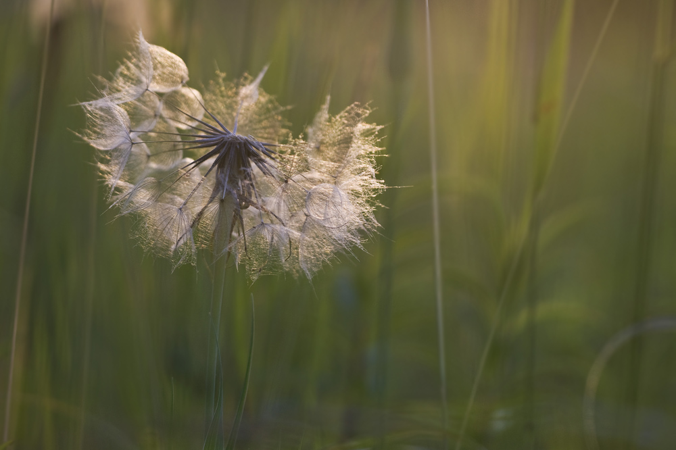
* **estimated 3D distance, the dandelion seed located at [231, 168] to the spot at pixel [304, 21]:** 0.078 metres
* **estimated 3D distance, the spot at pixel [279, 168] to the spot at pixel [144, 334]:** 0.076 metres
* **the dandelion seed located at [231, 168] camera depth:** 0.103 metres
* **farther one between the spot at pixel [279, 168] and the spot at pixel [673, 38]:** the spot at pixel [673, 38]
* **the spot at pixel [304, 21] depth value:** 0.155 metres
